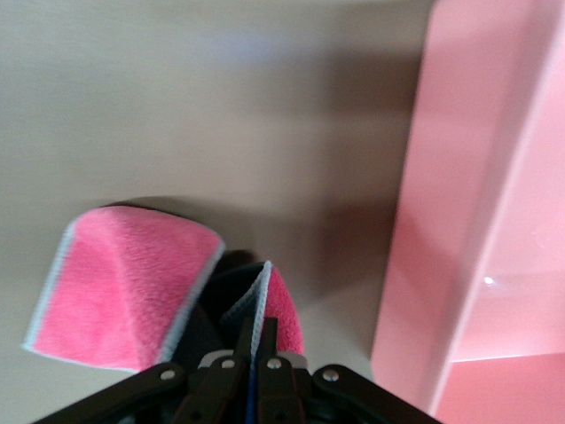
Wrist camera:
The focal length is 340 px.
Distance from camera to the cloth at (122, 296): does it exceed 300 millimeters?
no

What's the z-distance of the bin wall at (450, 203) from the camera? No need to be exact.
about 170 millimeters

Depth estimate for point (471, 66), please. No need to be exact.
about 149 millimeters

